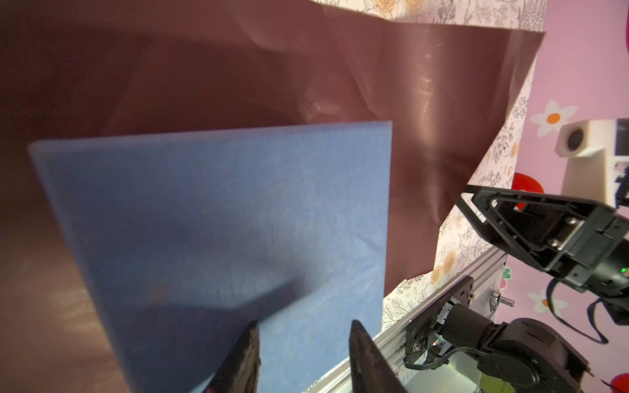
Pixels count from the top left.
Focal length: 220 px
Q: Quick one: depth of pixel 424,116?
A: 24.8 centimeters, roughly.
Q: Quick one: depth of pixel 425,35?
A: 22.3 centimeters, roughly.
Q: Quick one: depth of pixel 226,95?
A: 13.7 centimeters, roughly.
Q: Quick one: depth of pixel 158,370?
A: 7.6 centimeters, roughly.
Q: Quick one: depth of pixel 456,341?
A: 35.1 centimeters, roughly.
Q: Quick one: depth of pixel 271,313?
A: 9.8 centimeters, roughly.
